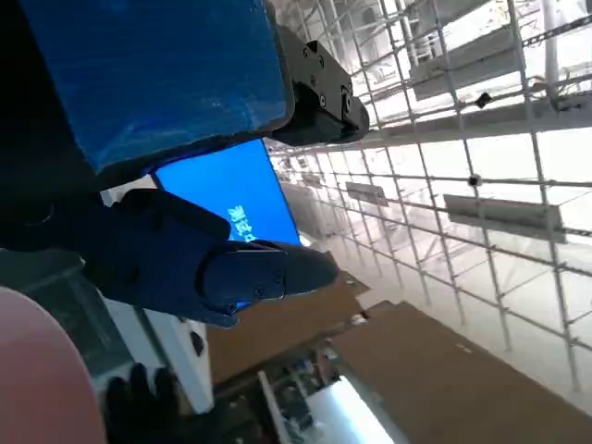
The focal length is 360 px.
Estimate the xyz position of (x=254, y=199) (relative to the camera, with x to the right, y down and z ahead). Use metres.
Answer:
(-0.127, -0.079, 1.150)

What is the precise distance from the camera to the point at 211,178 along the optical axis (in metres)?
1.09

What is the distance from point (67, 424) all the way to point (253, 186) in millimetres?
884

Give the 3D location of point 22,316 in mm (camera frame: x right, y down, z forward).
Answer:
(-218, 74, 288)

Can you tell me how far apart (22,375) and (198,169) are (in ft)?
2.76

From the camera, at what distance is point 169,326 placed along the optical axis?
993 mm

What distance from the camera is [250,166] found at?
3.702 feet

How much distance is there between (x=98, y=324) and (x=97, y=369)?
164 millimetres

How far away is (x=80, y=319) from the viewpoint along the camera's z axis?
1254 millimetres

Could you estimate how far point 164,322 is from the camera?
0.99 metres

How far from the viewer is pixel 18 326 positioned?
286 millimetres

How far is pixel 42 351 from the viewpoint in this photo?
303 mm

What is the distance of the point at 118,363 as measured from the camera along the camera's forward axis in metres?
1.27

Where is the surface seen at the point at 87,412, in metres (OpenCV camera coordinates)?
(-0.185, 0.167, 0.320)

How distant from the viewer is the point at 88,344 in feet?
4.15
